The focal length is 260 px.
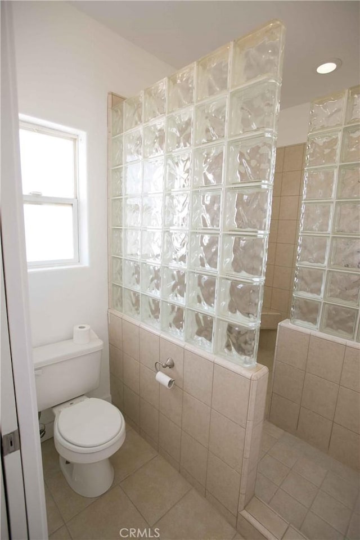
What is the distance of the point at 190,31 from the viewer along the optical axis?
5.32ft

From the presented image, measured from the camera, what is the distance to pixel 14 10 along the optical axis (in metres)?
1.36

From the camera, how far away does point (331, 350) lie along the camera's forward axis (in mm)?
1652

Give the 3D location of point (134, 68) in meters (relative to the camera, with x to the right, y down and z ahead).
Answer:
(-0.32, -1.44, 1.84)

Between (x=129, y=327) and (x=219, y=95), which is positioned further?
(x=129, y=327)

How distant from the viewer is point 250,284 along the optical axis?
1.14 meters

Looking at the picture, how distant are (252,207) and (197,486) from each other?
1577mm

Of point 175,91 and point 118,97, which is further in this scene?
point 118,97

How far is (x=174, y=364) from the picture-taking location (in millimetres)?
1498

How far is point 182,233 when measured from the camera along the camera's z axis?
140 cm

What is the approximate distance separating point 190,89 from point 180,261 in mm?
872

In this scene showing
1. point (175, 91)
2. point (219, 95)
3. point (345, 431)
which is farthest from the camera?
point (345, 431)

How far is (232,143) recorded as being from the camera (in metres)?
1.14

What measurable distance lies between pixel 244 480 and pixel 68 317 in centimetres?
139

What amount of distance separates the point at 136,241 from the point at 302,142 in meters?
2.14

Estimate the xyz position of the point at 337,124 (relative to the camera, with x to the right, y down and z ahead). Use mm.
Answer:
(953, -885, 1561)

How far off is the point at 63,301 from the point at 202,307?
99 cm

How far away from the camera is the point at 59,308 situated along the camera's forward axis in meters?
1.74

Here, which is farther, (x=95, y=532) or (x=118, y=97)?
(x=118, y=97)

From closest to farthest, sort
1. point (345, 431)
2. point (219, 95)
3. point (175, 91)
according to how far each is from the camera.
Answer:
1. point (219, 95)
2. point (175, 91)
3. point (345, 431)

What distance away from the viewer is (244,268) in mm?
1155

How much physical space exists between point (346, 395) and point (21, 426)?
1769 millimetres

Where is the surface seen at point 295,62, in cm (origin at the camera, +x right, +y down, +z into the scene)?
(86, -154, 191)
